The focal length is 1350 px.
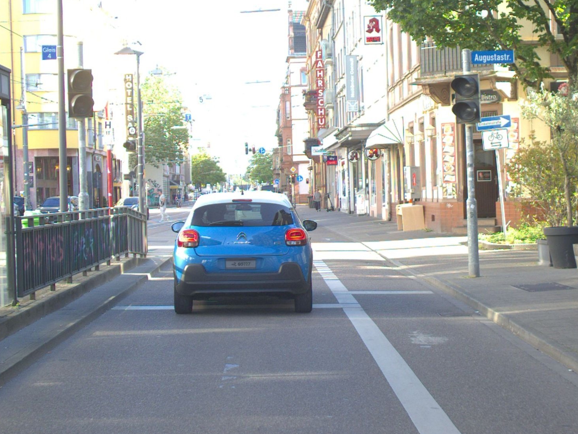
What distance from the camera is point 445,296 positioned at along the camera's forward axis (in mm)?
18596

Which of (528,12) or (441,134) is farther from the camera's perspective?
(441,134)

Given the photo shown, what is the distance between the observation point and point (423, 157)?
44.9 meters

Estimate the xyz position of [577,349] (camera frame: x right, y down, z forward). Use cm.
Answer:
(254, 116, 1192)

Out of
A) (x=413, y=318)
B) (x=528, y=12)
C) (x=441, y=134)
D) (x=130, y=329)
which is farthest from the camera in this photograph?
(x=441, y=134)

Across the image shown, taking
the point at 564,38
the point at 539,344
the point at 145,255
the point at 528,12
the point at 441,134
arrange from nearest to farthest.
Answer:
the point at 539,344, the point at 145,255, the point at 528,12, the point at 564,38, the point at 441,134

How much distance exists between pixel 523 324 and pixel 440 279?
778 centimetres

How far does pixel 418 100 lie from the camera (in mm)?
45460

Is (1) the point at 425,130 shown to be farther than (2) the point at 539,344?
Yes

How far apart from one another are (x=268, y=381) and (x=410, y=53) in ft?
124

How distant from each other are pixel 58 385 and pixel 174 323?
14.8 ft

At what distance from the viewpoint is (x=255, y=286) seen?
15598 millimetres

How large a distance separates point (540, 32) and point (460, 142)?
12.3ft

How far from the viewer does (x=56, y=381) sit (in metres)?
10.8

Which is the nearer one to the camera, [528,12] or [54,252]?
[54,252]

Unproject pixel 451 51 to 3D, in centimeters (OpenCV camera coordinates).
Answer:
(437, -441, 3619)

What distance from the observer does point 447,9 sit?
29.8 m

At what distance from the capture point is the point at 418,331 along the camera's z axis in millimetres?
14072

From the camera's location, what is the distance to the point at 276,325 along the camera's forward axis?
1484 centimetres

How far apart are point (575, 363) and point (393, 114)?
4352cm

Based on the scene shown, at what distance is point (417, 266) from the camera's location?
2557cm

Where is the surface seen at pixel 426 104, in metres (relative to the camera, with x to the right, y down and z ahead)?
(4.44, -3.58, 43.44)

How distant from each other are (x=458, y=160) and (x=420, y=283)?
16.7m
